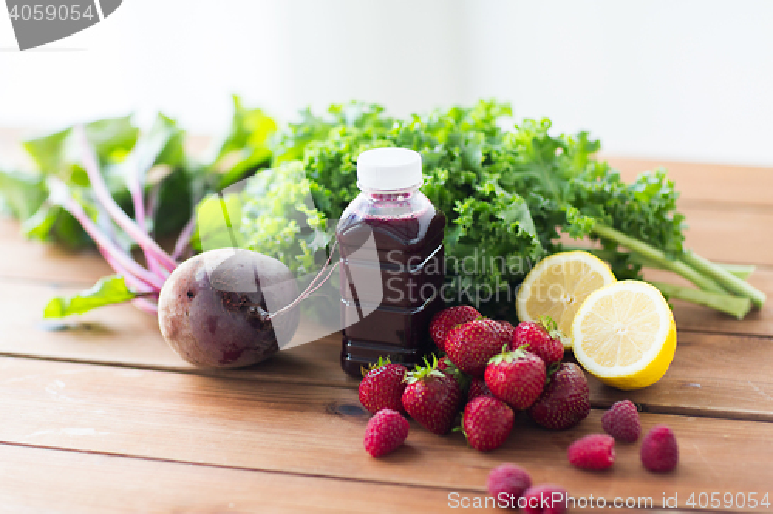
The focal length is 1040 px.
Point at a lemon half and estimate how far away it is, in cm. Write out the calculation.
Position in the image: (625, 335)
Endpoints: (619, 283), (631, 388)
Apparent span = √((631 − 619)² + (388 − 283)²) = 106 px
Actual span ≈ 6.2 cm
Depth = focal length × actual span ÷ apparent span = 1040 × 6.2 ÷ 106 = 60.8 cm
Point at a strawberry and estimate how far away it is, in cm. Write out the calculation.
Position in the image: (432, 397)
Endpoints: (419, 366), (444, 432)
Apparent span = √((444 − 419)² + (432 − 366)²) = 71 px
Actual span ≈ 4.0 cm
Depth = focal length × actual span ÷ apparent span = 1040 × 4.0 ÷ 71 = 58.6 cm
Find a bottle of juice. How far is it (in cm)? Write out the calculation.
Position in the image: (388, 263)
Endpoints: (384, 355), (395, 148)
Apparent span = √((395 − 384)² + (355 − 148)²) = 207 px
Actual span ≈ 12.2 cm
Depth = focal length × actual span ÷ apparent span = 1040 × 12.2 ÷ 207 = 61.3 cm
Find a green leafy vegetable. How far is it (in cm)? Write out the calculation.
Position in the image: (497, 195)
Endpoints: (279, 148), (761, 297)
Apparent span = √((761 − 279)² + (297 − 148)²) = 505 px
Actual span ≈ 34.2 cm
Depth = focal length × actual span ÷ apparent span = 1040 × 34.2 ÷ 505 = 70.4 cm
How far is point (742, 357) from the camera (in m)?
0.664
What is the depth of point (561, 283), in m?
0.666
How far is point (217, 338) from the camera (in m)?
0.631
